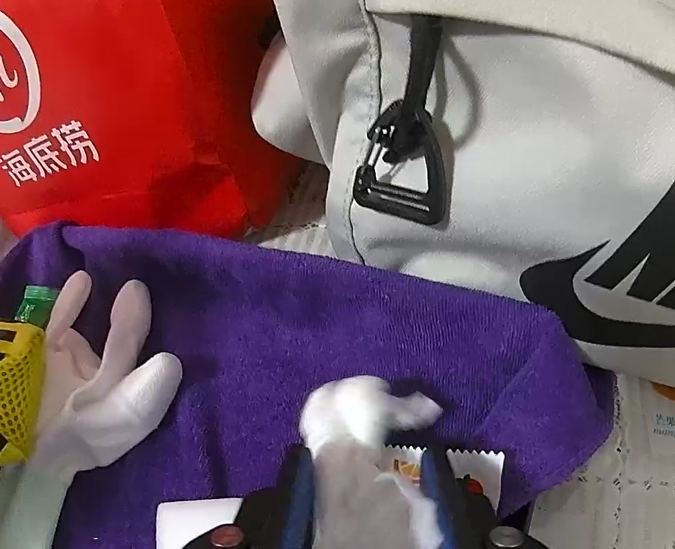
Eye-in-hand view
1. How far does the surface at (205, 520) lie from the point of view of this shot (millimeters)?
Roughly 94 millimeters.
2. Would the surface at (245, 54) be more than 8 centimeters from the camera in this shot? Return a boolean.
True
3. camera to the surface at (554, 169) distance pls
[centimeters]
The depth is 10.1 centimeters.
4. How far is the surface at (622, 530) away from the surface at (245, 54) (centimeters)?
Roughly 26.3 centimeters in a straight line.
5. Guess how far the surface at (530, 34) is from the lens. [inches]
It's 3.4 inches away.
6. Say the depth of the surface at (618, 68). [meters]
That's 0.080 meters.
